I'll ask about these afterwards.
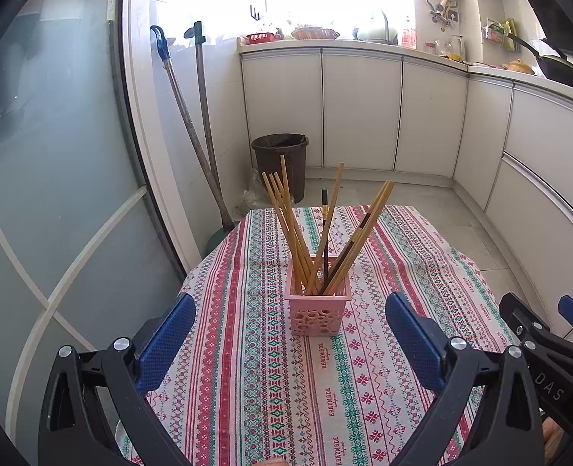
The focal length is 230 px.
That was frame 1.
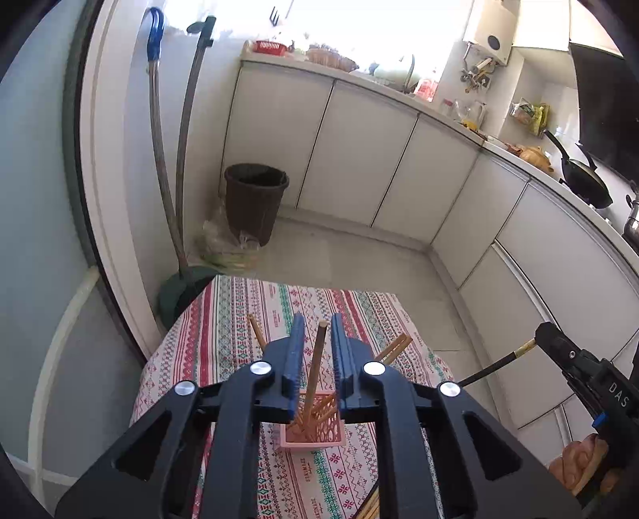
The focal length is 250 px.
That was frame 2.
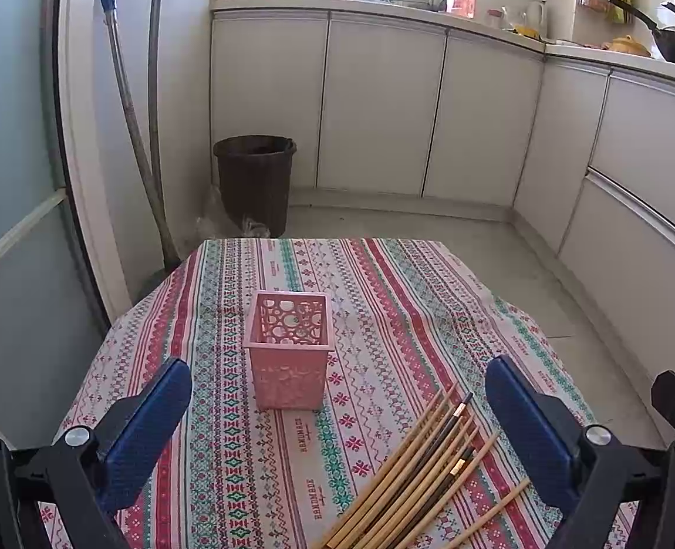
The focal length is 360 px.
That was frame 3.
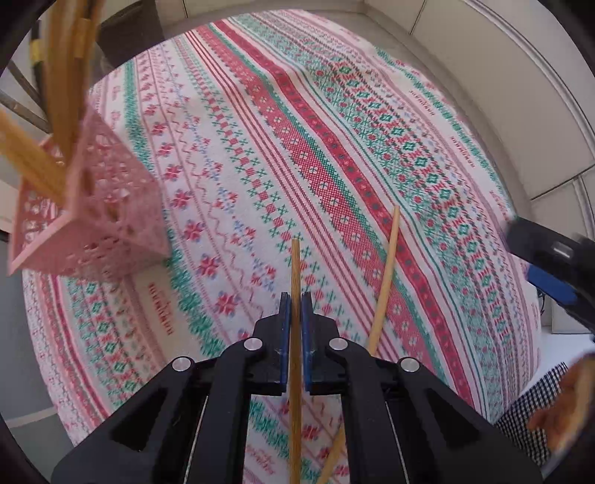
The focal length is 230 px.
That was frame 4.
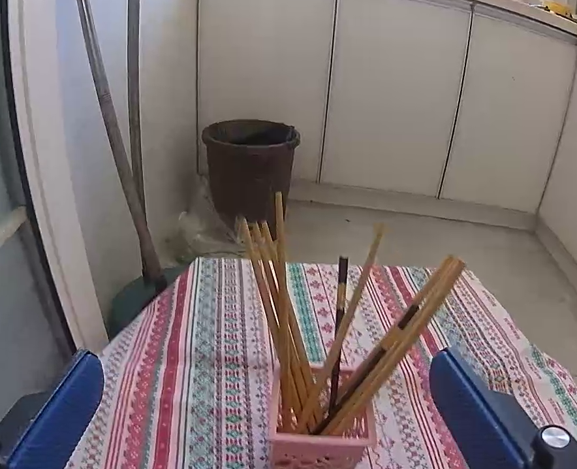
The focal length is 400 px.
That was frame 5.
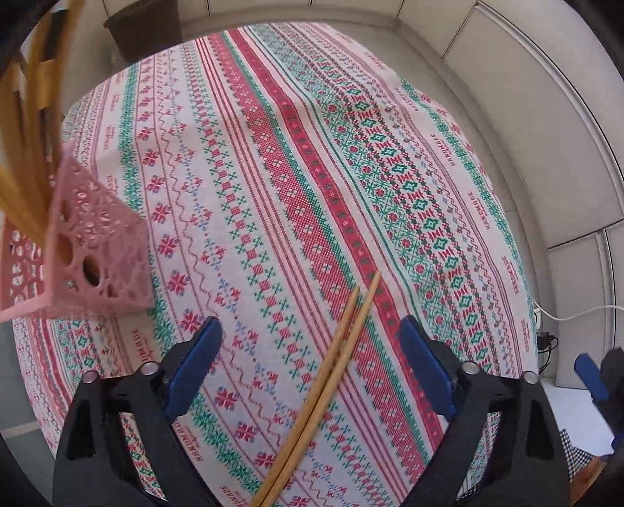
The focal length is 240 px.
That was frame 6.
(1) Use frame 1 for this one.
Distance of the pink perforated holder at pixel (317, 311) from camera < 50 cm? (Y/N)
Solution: Y
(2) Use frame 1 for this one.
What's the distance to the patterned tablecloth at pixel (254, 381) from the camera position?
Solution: 26.6 cm
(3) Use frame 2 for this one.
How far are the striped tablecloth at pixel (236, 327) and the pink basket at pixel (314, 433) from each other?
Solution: 23.6 cm
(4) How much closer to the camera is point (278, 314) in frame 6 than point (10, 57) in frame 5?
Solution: 10.1 cm
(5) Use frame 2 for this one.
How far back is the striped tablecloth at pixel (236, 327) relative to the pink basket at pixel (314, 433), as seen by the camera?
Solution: 15.4 cm
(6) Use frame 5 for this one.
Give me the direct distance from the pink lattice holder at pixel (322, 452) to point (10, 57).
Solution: 39.5 cm
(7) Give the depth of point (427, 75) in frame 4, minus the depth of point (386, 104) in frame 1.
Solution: -75.2 cm
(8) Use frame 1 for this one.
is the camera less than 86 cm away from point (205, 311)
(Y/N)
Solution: Y
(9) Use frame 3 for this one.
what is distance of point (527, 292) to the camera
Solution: 101.8 cm
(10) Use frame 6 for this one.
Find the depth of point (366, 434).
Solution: 13.5 cm
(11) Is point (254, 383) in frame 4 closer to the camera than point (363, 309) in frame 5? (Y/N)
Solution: Y
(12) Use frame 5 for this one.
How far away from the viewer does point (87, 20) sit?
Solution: 44.0 cm
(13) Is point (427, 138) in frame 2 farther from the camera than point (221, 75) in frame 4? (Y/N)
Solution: Y
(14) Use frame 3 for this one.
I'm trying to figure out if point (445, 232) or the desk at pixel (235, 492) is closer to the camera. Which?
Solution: The desk at pixel (235, 492)
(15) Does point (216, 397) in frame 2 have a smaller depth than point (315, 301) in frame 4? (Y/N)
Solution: Y
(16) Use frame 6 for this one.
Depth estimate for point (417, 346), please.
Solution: 8.7 cm
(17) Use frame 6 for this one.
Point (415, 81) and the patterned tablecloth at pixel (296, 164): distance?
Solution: 76.8 cm
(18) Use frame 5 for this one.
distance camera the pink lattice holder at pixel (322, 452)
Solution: 25.6 cm
